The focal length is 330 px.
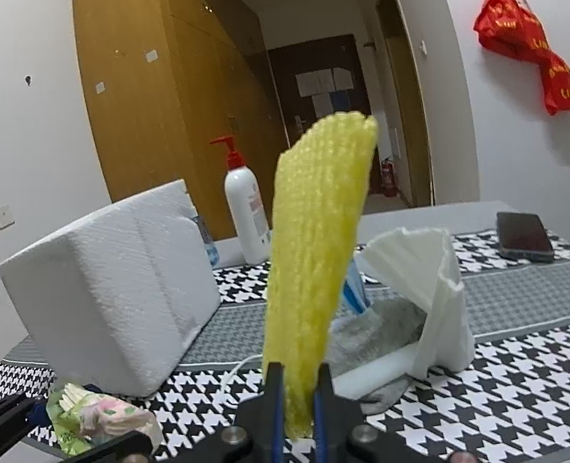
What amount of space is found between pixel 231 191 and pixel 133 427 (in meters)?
0.370

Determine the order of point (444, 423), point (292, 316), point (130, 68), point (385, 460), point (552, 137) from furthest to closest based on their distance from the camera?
point (130, 68), point (552, 137), point (444, 423), point (292, 316), point (385, 460)

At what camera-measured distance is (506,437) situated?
0.131m

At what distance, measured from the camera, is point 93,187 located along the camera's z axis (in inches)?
60.41

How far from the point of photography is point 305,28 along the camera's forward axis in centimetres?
341.7

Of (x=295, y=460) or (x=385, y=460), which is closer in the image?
(x=385, y=460)

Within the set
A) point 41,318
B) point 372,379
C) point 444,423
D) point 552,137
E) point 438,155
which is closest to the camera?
point 444,423

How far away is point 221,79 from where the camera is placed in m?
2.038

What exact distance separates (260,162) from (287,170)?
262.6cm

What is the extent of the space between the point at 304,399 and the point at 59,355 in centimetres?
30.3

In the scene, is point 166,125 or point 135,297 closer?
point 135,297

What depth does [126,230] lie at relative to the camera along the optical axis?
10.05 inches

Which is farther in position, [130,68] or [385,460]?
[130,68]

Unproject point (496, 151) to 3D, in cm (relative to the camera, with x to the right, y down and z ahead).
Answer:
(89.1, -38.8, 115.1)

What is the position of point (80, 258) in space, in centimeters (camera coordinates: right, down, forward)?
(-15.1, 1.4, 20.5)

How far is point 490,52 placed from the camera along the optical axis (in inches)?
39.96

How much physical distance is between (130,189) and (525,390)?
6.005ft

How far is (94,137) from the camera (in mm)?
1565

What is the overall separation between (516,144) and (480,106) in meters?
0.237

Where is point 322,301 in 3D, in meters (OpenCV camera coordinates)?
(0.011, 0.020, 0.093)

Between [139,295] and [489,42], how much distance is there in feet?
4.781

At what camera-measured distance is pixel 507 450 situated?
123 mm

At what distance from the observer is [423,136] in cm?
252.8
